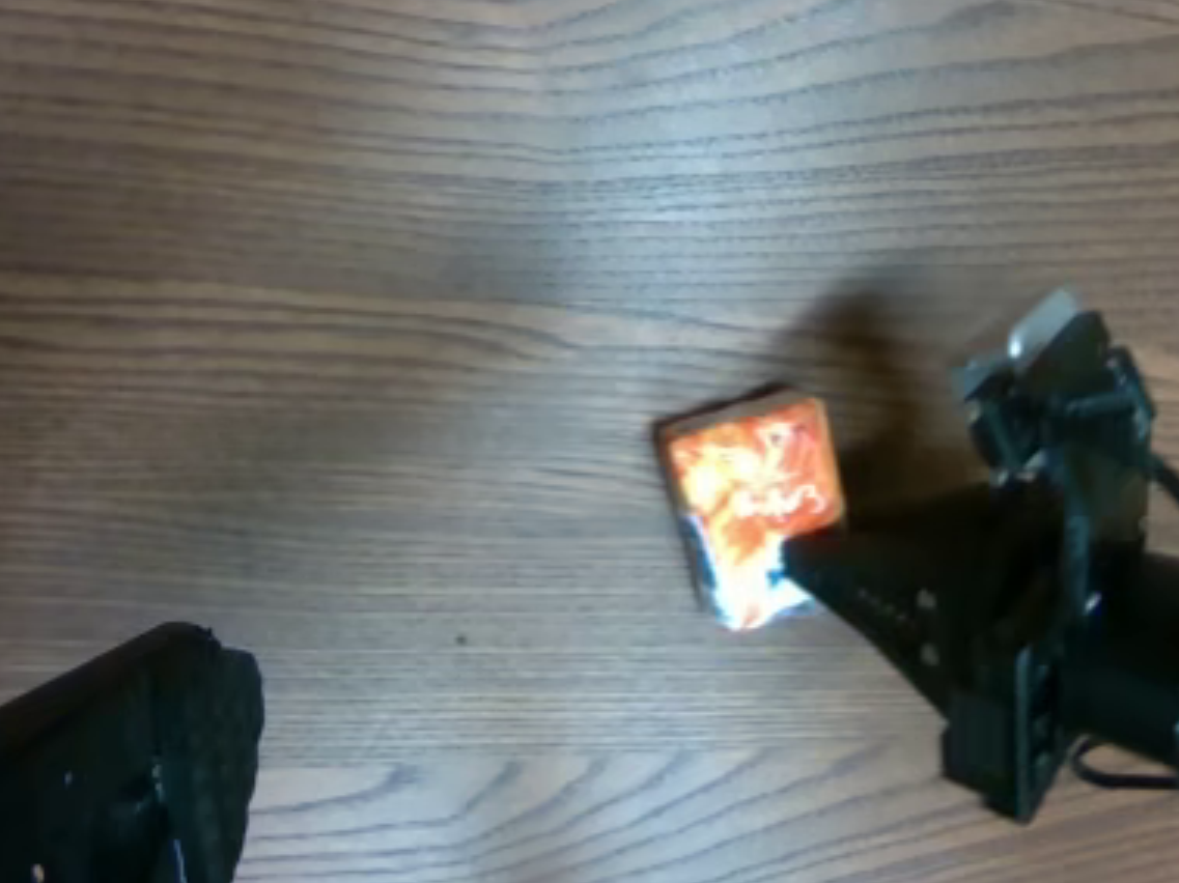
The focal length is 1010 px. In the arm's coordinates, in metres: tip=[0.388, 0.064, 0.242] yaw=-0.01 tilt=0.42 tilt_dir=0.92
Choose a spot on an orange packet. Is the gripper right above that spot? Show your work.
Orange packet: at (748, 455)
Spot straight below the gripper: (525, 340)
Error right in the image ≈ 0.068 m
Error up in the image ≈ -0.035 m
Image right, in the arm's axes = (cos(yaw), sin(yaw)) = (cos(-0.01), sin(-0.01)) = (1.000, -0.010)
Image up, in the arm's axes = (-sin(yaw), cos(yaw)) = (0.010, 1.000)
Move = error right × image right + error up × image up = 0.068 × (1.000, -0.010) + (-0.035) × (0.010, 1.000) = (0.068, -0.036) m
Target = tip + move = (0.388, 0.064) + (0.068, -0.036) = (0.456, 0.028) m
Length of the move = √(0.068² + (-0.036)²) = 0.077 m
Lined up (within 0.02 m)? 0.077 ≥ 0.02, so no
